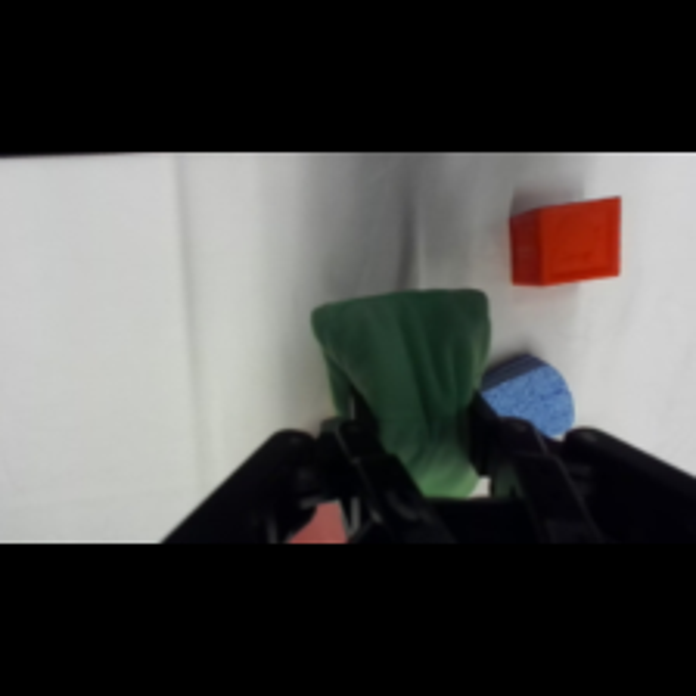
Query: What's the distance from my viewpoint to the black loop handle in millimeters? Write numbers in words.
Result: Black loop handle not found
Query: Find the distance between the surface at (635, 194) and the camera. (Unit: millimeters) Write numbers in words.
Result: Three hundred eight millimetres
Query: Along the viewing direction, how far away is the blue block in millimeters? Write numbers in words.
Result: Two hundred ninety-six millimetres
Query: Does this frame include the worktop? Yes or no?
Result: Yes
